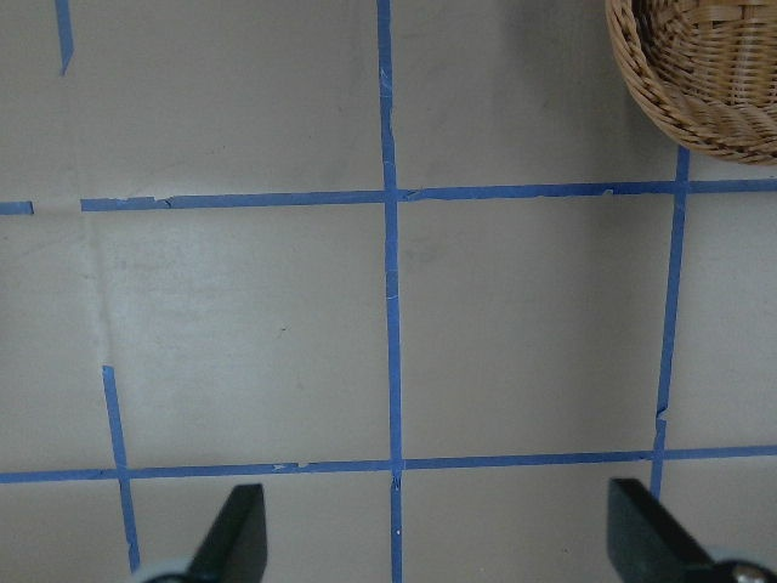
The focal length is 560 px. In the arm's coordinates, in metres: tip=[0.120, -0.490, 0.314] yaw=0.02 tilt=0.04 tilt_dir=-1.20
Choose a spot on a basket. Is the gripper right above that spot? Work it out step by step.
Basket: at (697, 60)
Where the gripper would land: (400, 303)
Gap right in the picture ≈ 0.228 m
Gap up in the picture ≈ 0.184 m
Picture right, in the arm's axes = (cos(yaw), sin(yaw)) = (cos(0.02), sin(0.02)) = (1.000, 0.020)
Picture up, in the arm's axes = (-sin(yaw), cos(yaw)) = (-0.020, 1.000)
Move = gap right × picture right + gap up × picture up = 0.228 × (1.000, 0.020) + 0.184 × (-0.020, 1.000) = (0.224, 0.189) m
Target = tip + move = (0.120, -0.490) + (0.224, 0.189) = (0.344, -0.301) m
Distance to move = √(0.224² + 0.189²) = 0.293 m
Lined up (within 0.02 m)? 0.293 ≥ 0.02, so no
